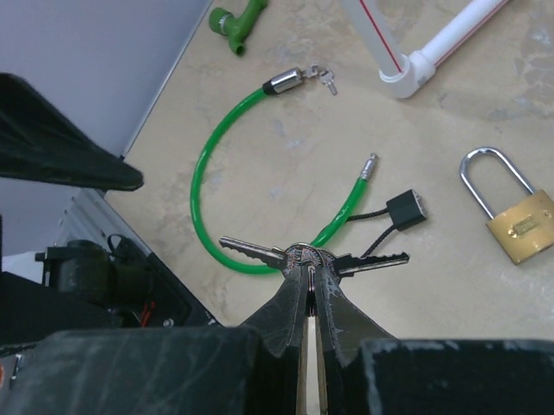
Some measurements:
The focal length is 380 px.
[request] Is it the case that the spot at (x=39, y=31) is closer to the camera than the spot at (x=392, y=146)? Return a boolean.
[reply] false
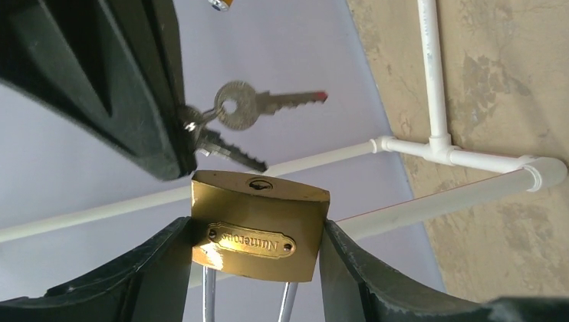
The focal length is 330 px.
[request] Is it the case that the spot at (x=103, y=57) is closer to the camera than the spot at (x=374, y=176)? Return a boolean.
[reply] true
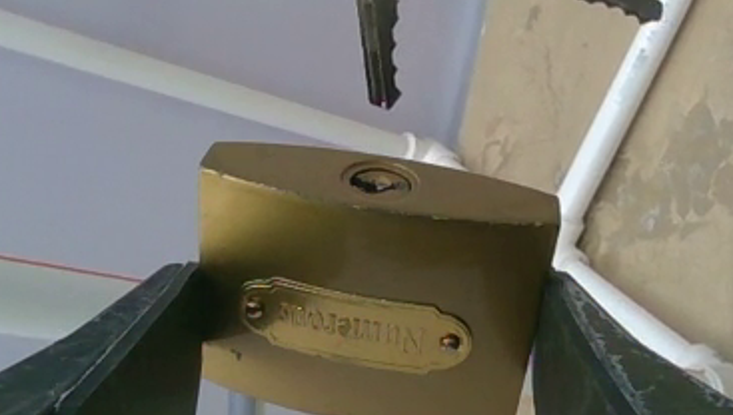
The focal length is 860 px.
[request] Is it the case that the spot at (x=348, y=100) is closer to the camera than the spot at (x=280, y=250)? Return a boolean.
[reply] false
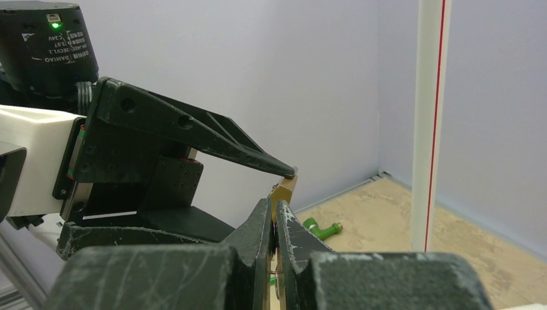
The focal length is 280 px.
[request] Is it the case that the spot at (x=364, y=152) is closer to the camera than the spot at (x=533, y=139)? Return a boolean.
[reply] false
